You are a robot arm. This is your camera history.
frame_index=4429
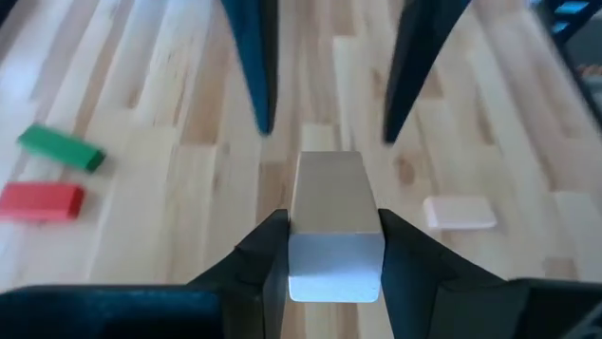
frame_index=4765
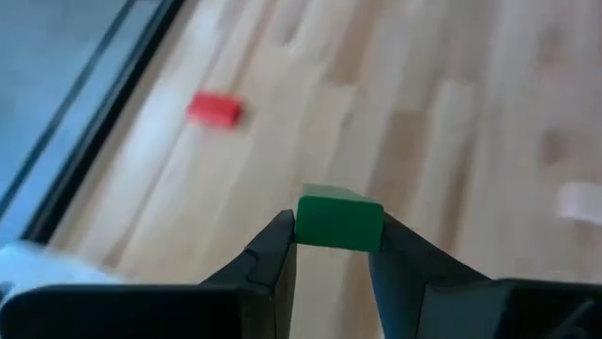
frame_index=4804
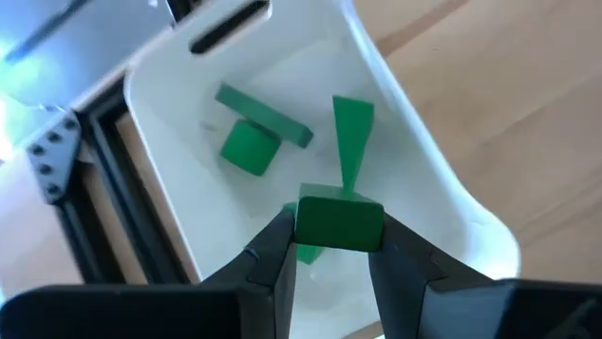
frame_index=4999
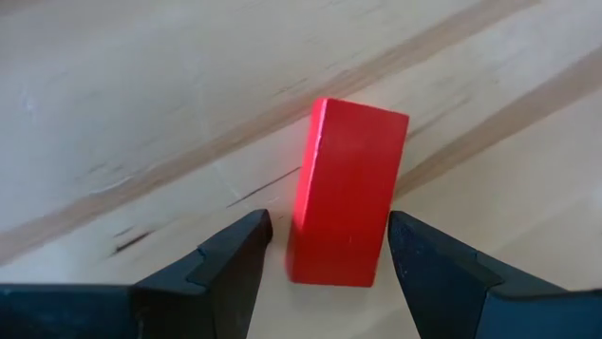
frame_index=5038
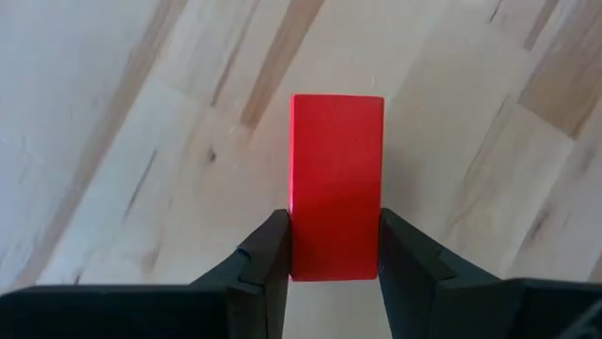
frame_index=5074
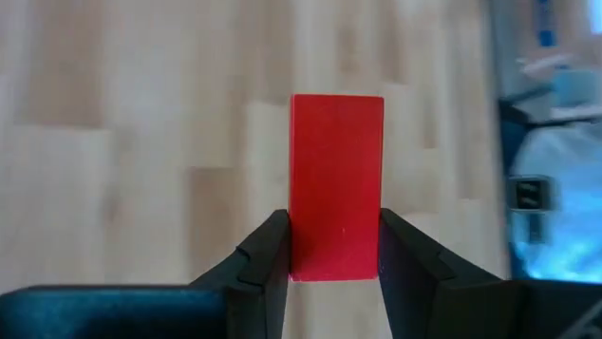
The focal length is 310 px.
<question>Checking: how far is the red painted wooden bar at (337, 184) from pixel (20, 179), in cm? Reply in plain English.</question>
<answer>roughly 15.8 centimeters</answer>
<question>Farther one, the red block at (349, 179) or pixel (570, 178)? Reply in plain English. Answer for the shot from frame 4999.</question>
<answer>Pixel (570, 178) is the farther one.</answer>
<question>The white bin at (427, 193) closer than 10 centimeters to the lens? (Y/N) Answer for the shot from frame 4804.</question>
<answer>N</answer>
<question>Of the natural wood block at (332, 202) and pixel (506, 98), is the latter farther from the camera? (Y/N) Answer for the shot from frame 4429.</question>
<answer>Y</answer>
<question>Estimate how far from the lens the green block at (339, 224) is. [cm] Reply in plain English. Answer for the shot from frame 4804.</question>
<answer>About 8.7 centimeters from the camera.</answer>
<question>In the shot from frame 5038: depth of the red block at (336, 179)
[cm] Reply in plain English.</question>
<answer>I'd say 9.5 centimeters.</answer>
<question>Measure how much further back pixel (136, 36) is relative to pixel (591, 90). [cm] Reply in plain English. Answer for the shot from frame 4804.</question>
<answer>By about 9.0 centimeters.</answer>
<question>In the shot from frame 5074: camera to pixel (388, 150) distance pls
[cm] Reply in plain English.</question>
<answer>I'd estimate 29.4 centimeters.</answer>
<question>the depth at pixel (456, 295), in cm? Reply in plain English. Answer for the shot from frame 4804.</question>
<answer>I'd say 5.6 centimeters.</answer>
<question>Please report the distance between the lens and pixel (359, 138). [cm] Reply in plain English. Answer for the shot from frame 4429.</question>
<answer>Depth: 33.8 centimeters.</answer>
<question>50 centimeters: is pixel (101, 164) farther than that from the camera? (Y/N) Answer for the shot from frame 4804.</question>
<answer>N</answer>
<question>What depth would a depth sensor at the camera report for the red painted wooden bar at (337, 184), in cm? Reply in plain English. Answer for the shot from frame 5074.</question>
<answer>It's 9.5 centimeters away.</answer>
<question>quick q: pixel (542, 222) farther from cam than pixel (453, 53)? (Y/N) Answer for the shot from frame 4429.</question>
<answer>N</answer>
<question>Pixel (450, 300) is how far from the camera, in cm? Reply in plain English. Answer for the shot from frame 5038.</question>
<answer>The depth is 5.9 centimeters.</answer>
